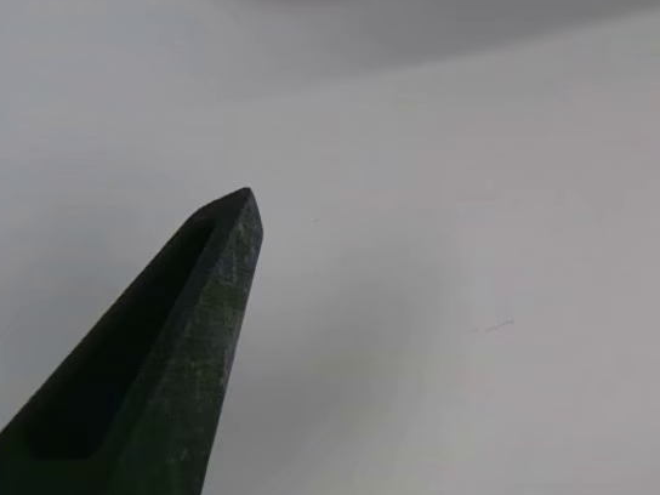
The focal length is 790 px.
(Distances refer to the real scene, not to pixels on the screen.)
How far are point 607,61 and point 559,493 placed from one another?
18.5 centimetres

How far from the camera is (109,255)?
368mm

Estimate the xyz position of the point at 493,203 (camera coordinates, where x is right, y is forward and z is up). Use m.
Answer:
(0.070, 0.326, 0.019)

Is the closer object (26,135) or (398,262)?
(398,262)

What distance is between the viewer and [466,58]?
1.144 feet

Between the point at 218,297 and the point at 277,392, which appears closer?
the point at 218,297

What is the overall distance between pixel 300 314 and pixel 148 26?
0.542 feet

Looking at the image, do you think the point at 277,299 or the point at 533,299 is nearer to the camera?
the point at 533,299

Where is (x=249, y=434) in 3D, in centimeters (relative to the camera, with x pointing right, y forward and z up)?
(-3.0, 32.7, -7.5)

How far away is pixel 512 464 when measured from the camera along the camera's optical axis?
0.29 meters

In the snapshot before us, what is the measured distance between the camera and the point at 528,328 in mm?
307

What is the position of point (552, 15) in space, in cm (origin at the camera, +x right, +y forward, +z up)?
(10.1, 34.4, 10.6)

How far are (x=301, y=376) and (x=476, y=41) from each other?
16.6cm

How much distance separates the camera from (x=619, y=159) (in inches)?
12.44

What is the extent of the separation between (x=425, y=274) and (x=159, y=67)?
16.5 centimetres

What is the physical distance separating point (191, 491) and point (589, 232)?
251 millimetres

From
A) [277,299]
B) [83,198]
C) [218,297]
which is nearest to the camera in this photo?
[218,297]

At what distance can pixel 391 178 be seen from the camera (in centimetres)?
34.2

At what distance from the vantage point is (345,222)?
13.46 inches

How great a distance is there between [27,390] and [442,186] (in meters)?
0.19

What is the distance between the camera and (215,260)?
0.11m

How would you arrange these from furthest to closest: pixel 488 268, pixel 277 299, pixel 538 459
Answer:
pixel 277 299 > pixel 488 268 > pixel 538 459

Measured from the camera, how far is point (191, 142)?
374mm
